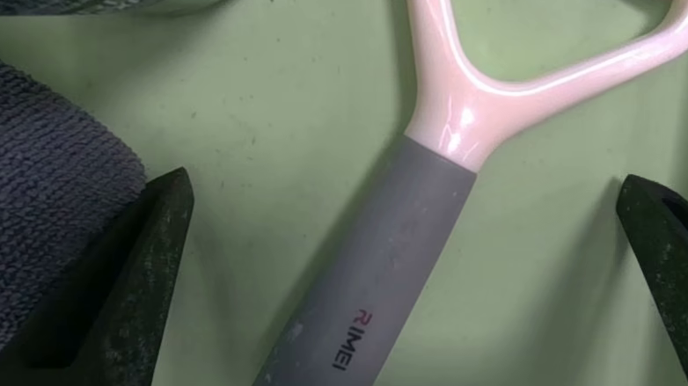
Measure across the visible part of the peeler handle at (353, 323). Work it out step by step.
Real size ≈ 2.1 cm
Edge pixels: (305, 296), (393, 345)
Apparent size = sqrt((393 - 305)^2 + (345 - 296)^2) = 101 px
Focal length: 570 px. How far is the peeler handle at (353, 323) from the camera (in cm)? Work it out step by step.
Distance from the camera = focal length * real size / apparent size = 570 * 2.1 / 101 = 11.9 cm
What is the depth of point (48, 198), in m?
0.09
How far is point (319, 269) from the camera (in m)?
0.13
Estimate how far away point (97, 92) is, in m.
0.12
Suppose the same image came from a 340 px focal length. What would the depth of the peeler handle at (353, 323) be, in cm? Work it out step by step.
Distance from the camera = focal length * real size / apparent size = 340 * 2.1 / 101 = 7.1 cm
